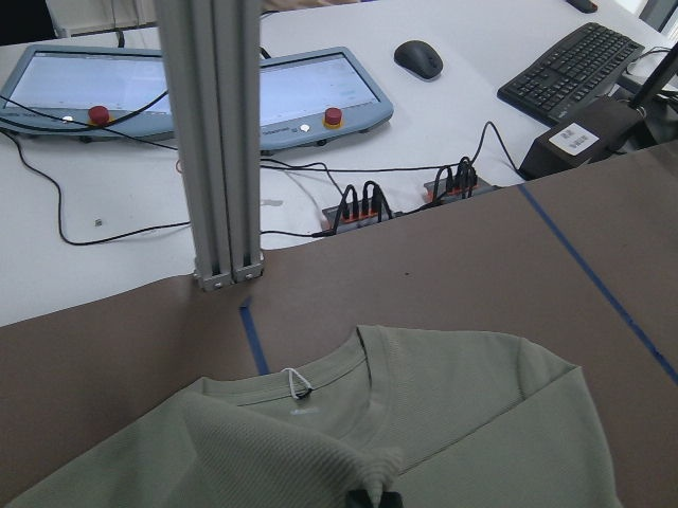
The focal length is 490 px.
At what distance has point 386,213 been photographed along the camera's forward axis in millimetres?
693

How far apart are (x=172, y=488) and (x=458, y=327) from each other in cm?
31.2

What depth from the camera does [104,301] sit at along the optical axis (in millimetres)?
497

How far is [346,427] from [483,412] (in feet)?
0.435

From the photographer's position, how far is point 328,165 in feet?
2.645

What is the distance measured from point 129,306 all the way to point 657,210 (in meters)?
0.678

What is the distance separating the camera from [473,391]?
0.482m

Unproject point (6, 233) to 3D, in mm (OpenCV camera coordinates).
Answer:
(-449, -32, 662)

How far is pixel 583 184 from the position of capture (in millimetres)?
685

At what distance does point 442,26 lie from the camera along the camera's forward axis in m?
1.122

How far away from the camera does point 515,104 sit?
3.135 feet

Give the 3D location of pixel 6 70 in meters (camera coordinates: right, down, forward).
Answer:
(-0.582, -0.327, 0.857)

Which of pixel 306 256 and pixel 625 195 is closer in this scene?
pixel 306 256

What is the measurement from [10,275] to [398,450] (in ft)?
1.730

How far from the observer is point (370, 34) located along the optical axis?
107.0cm

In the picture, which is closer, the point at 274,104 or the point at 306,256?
the point at 306,256

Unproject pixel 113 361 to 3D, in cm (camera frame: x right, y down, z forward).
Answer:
(-21.1, 9.8, 46.1)

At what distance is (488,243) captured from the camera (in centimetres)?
60.1

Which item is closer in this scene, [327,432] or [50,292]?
[327,432]

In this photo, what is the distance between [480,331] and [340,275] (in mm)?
161

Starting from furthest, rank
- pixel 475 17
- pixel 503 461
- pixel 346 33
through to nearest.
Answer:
1. pixel 475 17
2. pixel 346 33
3. pixel 503 461

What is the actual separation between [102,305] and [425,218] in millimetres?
378

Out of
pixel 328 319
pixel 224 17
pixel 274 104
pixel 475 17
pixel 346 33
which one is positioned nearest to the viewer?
pixel 224 17
